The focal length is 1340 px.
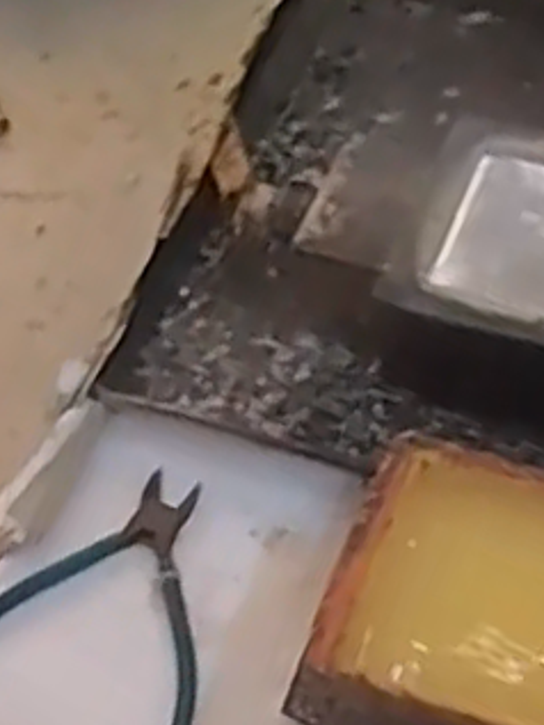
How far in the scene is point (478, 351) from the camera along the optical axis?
0.708 m

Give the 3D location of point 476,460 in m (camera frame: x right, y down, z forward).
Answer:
(0.095, 0.045, 0.617)

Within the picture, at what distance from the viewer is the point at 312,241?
0.705 m

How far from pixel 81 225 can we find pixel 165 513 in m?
0.236

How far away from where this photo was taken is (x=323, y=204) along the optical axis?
71.2 cm

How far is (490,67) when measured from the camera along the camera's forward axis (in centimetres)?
86.8

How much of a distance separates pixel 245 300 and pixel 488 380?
0.150 m

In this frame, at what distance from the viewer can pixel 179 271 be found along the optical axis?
780 mm

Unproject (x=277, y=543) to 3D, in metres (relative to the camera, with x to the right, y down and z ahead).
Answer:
(0.003, 0.090, 0.668)

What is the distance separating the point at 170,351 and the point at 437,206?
17.0 cm

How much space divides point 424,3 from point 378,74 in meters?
0.071

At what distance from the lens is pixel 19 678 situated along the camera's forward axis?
63.1 centimetres

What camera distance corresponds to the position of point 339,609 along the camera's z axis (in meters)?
0.573

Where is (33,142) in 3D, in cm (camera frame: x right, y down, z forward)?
(-15.7, -14.4, 89.4)

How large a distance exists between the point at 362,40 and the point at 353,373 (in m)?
0.278

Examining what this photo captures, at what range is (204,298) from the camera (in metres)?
0.771

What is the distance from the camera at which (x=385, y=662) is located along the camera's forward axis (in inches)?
21.98
